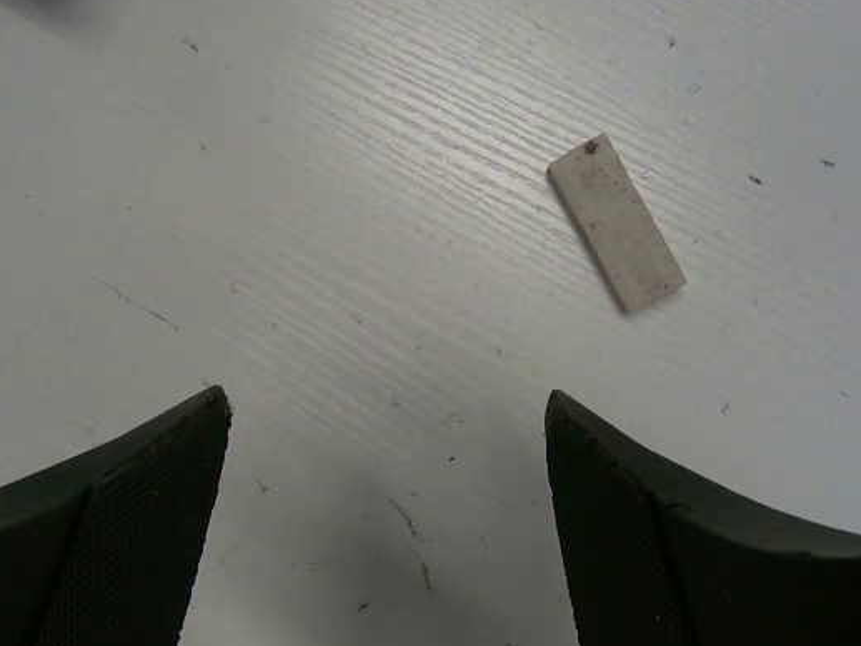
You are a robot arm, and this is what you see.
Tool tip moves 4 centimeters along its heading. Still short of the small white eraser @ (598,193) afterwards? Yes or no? Yes.
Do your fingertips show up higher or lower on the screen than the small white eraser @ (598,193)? Lower.
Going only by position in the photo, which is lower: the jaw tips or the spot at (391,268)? The jaw tips.
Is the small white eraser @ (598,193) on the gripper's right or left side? right
